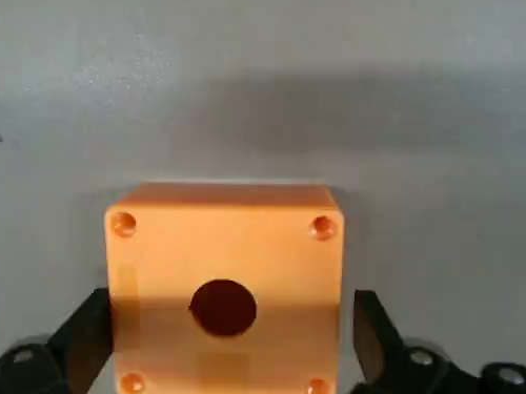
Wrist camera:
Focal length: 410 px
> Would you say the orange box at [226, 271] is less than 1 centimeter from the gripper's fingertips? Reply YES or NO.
NO.
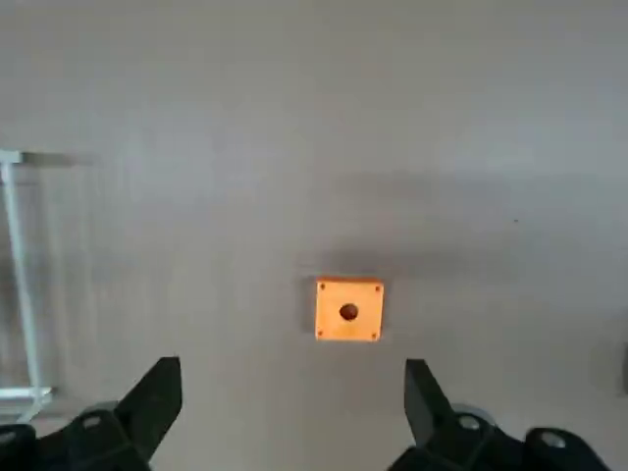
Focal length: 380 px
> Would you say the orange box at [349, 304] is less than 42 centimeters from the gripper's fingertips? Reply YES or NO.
YES.
